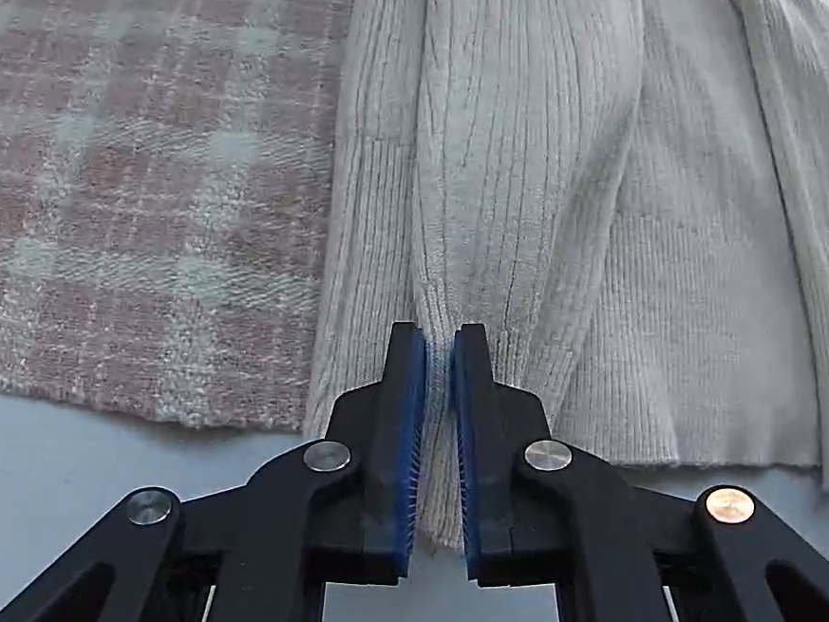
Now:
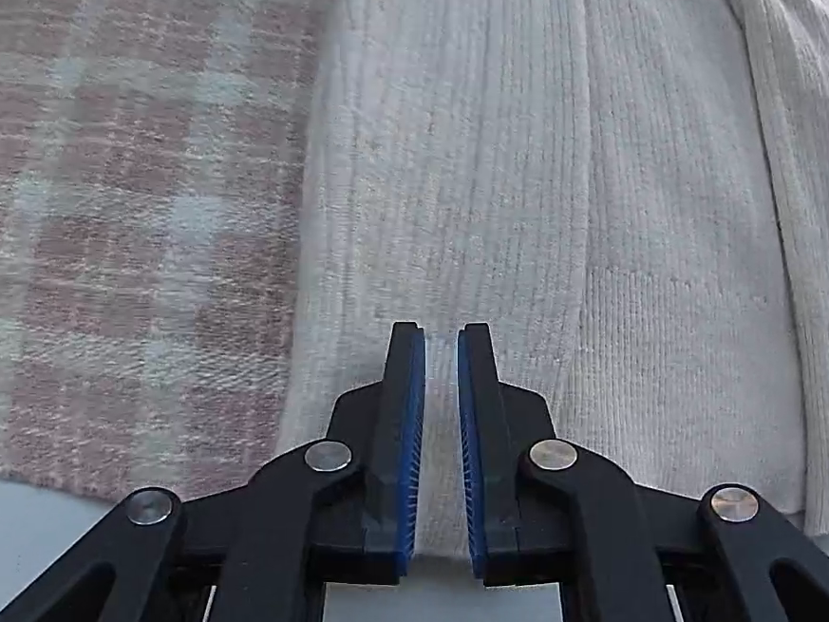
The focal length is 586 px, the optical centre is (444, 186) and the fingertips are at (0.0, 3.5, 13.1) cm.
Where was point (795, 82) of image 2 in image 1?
[791, 58]
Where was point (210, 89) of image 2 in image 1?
[247, 42]
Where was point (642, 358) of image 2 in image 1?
[653, 296]
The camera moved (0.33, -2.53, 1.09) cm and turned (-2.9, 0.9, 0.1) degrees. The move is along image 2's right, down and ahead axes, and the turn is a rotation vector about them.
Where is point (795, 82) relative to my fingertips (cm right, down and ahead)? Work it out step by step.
Same point in image 1: (791, 58)
Lens distortion: too large to triangulate
Estimated depth ≈ 20.9 cm
Right of the camera ≈ 14.6 cm
Down from the camera ≈ -4.3 cm
From the fingertips = (right, down, depth) - fingertips = (14.6, -4.3, 20.9) - (0.0, 3.5, 13.1) = (14.6, -7.8, 7.8) cm
Between the fingers? no
